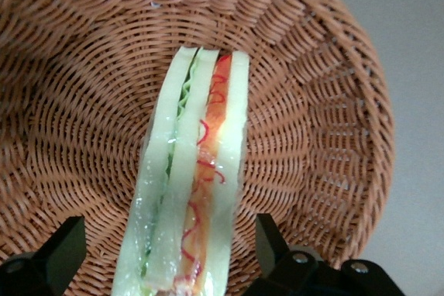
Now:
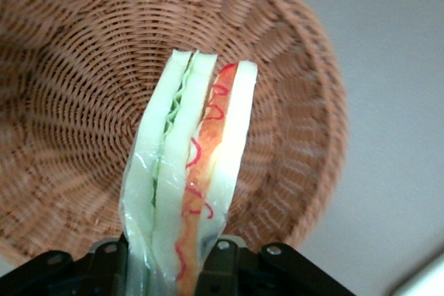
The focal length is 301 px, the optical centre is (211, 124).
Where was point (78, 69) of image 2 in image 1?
[92, 84]
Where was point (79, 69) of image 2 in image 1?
[93, 84]
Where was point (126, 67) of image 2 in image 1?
[147, 84]
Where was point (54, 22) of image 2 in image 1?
[68, 30]
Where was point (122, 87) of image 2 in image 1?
[140, 107]
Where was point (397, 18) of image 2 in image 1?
[441, 42]
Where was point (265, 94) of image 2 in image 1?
[297, 119]
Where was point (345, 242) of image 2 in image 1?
hidden
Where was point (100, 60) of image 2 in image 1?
[117, 74]
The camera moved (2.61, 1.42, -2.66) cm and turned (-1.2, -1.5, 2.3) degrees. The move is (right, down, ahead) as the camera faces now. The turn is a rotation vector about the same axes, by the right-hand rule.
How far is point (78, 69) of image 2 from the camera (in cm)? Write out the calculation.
Match in image 1: (92, 84)
Lens distortion: small
With the camera's turn undone = (92, 84) rotated by (1.2, 1.5, -2.3) degrees = (99, 83)
Disparity in x = 99 - 78 = 21 px
Pixels from centre = 99 - 211 = -112 px
Depth = (focal length * move right - pixels from centre * move ahead) / disparity = (301 * 2.61 - (-112) * (-2.66)) / 21 = (785.61 - 297.92) / 21 = 487.69 / 21 = 23.2 cm
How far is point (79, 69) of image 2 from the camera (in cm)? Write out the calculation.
Match in image 1: (93, 84)
Lens distortion: small
With the camera's turn undone = (93, 84) rotated by (1.2, 1.5, -2.3) degrees = (100, 83)
Disparity in x = 100 - 79 = 21 px
Pixels from centre = 100 - 211 = -111 px
Depth = (focal length * move right - pixels from centre * move ahead) / disparity = (301 * 2.61 - (-111) * (-2.66)) / 21 = (785.61 - 295.26) / 21 = 490.35 / 21 = 23.4 cm
